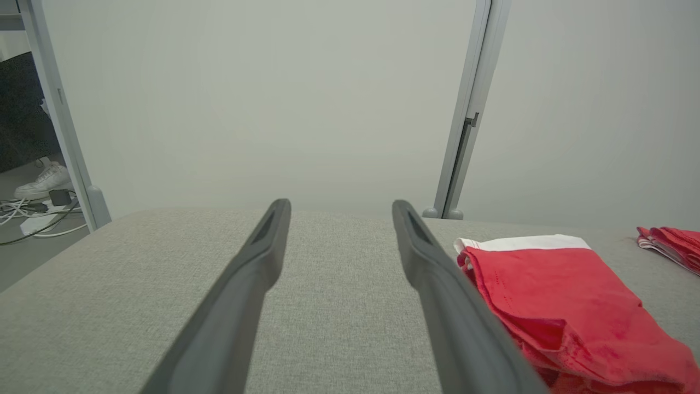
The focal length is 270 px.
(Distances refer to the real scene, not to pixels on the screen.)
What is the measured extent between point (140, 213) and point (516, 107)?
82.4cm

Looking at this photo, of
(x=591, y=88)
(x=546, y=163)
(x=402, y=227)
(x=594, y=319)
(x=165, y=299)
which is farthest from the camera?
(x=546, y=163)

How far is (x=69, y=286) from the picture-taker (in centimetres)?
27.7

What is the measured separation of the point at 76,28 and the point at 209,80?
1.114 feet

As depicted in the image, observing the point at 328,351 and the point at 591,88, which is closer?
the point at 328,351

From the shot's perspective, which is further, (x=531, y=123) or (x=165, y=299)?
(x=531, y=123)

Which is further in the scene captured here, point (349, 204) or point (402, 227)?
point (349, 204)

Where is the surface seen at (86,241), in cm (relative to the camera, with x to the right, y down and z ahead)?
(-37.4, 7.4, 36.6)

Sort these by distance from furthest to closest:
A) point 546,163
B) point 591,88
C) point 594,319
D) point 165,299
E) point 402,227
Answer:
point 546,163 > point 591,88 > point 165,299 > point 594,319 > point 402,227

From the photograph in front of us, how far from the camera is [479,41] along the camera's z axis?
0.585 m

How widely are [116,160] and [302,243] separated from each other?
73.1 centimetres

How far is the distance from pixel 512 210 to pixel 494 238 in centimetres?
43.1

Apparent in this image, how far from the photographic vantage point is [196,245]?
1.148 ft

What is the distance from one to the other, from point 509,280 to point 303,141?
0.567 meters

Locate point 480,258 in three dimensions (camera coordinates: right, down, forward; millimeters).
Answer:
(128, 67, 260)

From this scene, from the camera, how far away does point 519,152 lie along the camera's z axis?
684mm

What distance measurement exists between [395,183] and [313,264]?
18.13 inches

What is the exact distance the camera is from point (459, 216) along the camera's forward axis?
760 mm

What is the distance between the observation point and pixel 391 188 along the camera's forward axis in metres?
0.741

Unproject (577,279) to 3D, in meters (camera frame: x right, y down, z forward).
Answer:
(0.206, 0.081, 0.236)

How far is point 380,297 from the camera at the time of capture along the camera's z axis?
27.6 centimetres

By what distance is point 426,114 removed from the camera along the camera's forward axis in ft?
2.145

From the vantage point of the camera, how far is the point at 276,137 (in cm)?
69.5
